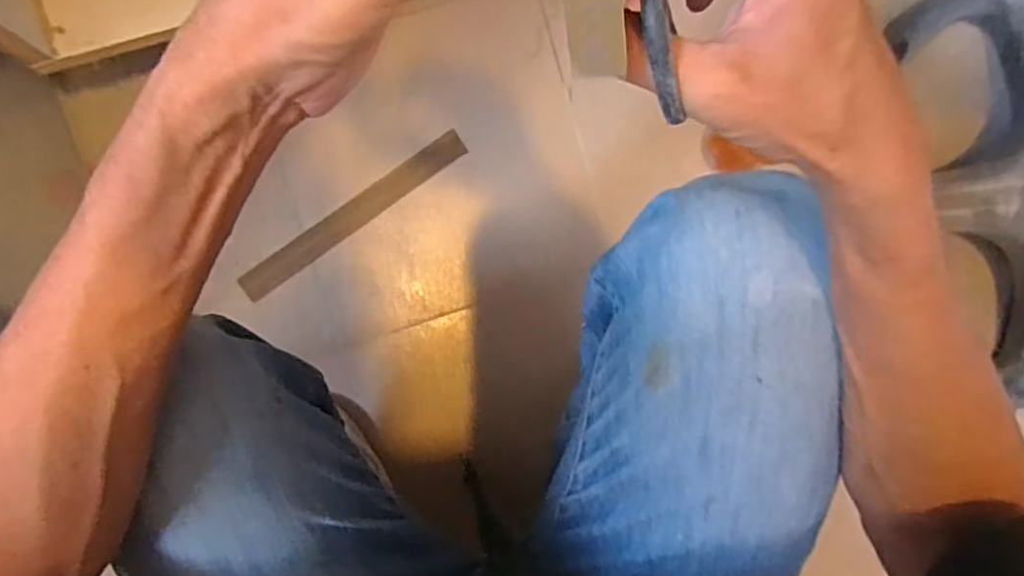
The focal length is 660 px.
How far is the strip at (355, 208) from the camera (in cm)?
65.8
